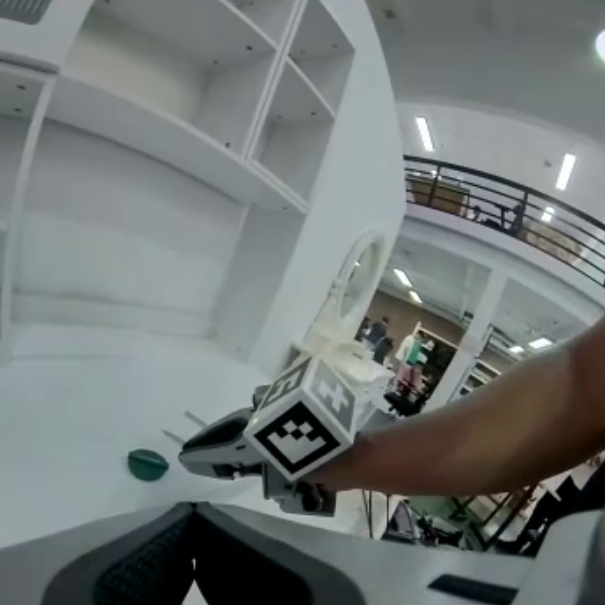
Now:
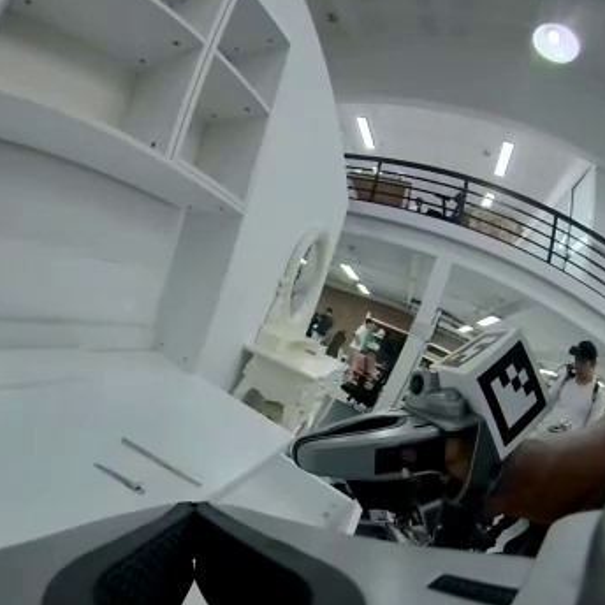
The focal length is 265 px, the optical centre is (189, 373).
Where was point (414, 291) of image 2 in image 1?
[467, 303]
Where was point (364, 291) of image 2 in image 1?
[417, 299]
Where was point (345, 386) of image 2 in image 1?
[388, 395]
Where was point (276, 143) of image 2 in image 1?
[338, 145]
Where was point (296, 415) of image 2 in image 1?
hidden
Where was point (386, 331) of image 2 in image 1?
[435, 343]
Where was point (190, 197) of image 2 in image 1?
[257, 196]
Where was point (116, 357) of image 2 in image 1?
[175, 342]
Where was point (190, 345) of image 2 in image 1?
[245, 336]
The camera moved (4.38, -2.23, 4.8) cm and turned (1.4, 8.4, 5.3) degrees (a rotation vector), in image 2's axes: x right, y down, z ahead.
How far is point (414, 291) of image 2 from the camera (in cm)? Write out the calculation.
Same point in image 1: (467, 303)
Lens distortion: too large to triangulate
Depth by eye ≈ 359.2 cm
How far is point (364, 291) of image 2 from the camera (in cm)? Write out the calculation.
Same point in image 1: (417, 299)
Lens distortion: too large to triangulate
Depth by eye ≈ 435.0 cm
